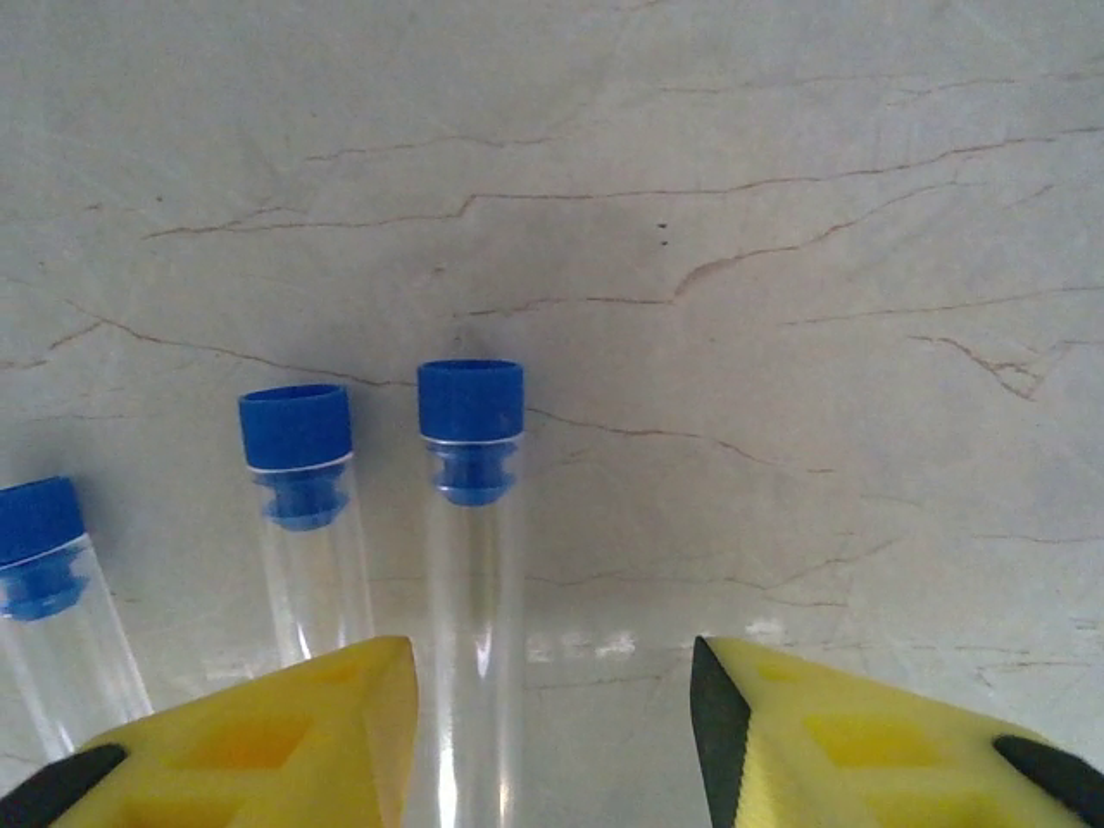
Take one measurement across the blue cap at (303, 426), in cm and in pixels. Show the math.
Real span ≈ 1.5 cm
Endpoints: (241, 433), (349, 421)
Apparent span = √((349 - 241)² + (433 - 421)²) = 109 px
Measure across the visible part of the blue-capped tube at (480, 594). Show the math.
Real span ≈ 1.5 cm
Endpoints: (430, 594), (521, 594)
Apparent span = 521 - 430 = 91 px
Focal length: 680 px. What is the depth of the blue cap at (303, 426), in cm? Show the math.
Distance = focal length · real span / apparent span = 680 · 1.5 / 109 = 9.4 cm
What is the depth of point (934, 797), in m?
0.057
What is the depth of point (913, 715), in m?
0.068
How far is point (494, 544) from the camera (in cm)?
11.2
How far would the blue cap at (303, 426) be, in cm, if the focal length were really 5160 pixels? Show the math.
Distance = focal length · real span / apparent span = 5160 · 1.5 / 109 = 71.0 cm
